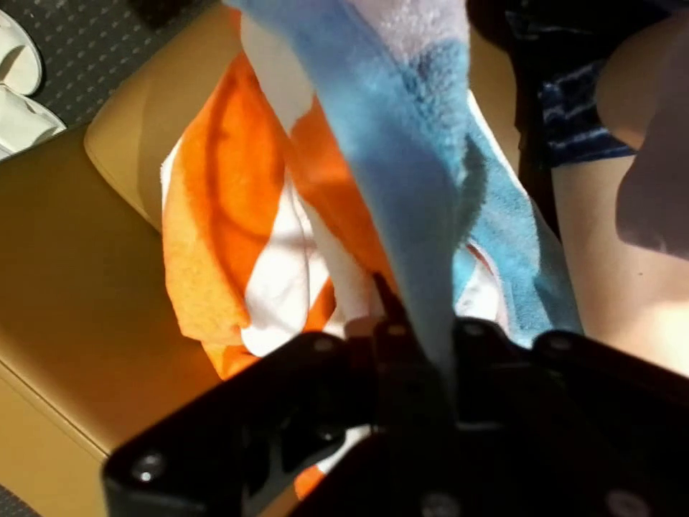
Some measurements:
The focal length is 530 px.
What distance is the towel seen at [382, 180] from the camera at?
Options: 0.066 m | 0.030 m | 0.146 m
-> 0.146 m
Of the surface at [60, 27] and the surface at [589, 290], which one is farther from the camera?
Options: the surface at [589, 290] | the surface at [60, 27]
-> the surface at [60, 27]
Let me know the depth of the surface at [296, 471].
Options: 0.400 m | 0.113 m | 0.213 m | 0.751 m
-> 0.113 m
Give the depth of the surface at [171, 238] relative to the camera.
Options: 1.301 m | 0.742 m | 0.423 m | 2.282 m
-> 0.423 m
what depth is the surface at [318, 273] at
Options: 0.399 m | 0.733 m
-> 0.399 m
